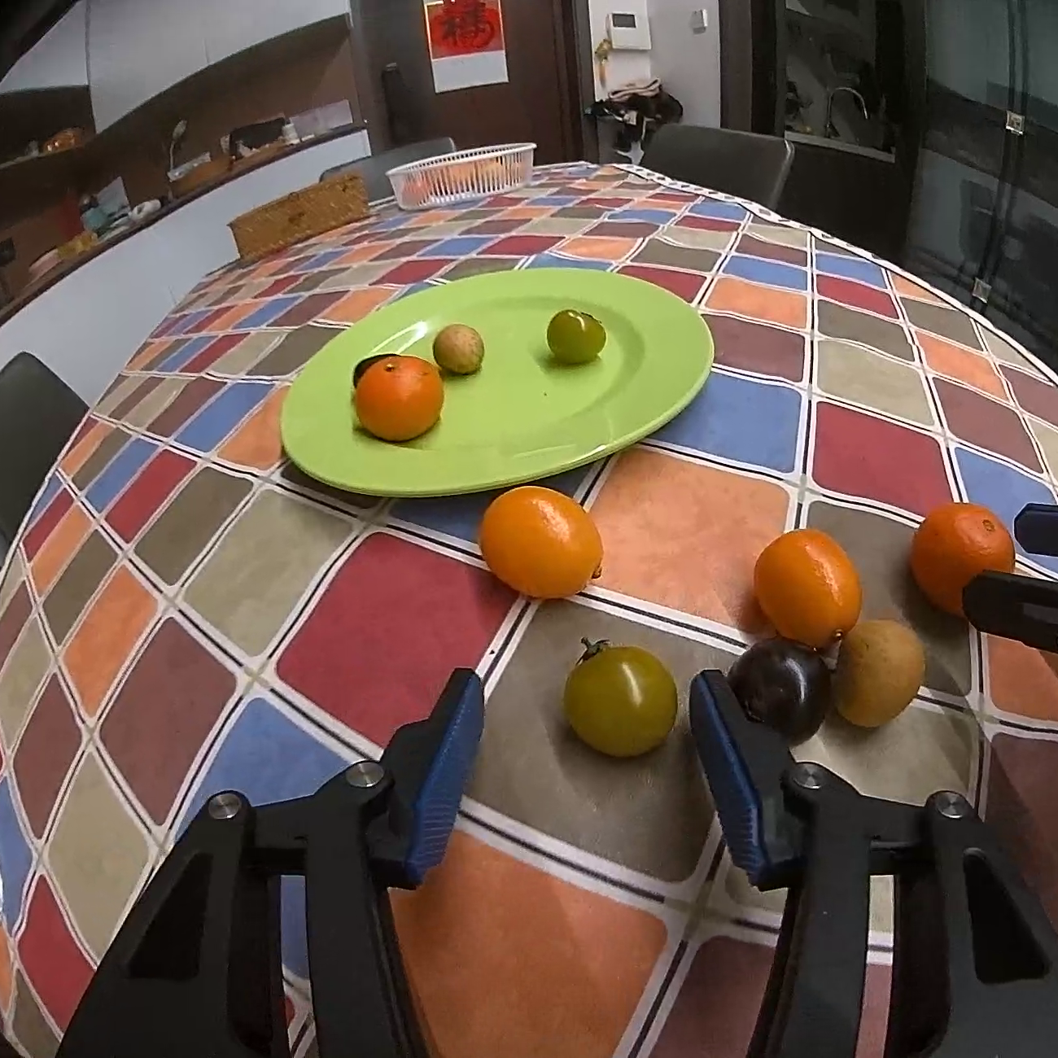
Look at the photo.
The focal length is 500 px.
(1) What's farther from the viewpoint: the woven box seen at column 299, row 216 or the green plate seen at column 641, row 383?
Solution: The woven box
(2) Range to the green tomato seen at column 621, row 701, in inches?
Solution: 4.4 in
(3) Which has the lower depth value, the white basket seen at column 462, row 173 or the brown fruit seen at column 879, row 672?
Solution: The brown fruit
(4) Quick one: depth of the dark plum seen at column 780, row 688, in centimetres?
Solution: 11.2 cm
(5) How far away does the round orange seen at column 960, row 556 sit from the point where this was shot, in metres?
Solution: 0.125 m
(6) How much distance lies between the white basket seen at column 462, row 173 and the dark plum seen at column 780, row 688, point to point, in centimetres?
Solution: 82.8 cm
